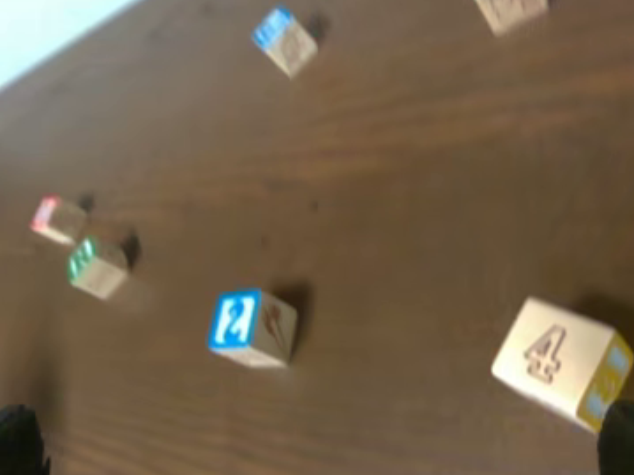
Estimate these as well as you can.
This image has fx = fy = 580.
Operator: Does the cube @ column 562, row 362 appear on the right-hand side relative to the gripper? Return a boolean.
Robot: true
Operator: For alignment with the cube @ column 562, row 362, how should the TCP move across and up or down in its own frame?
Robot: right by 79 millimeters and down by 40 millimeters
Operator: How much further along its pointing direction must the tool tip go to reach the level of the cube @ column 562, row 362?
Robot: approx. 78 millimeters
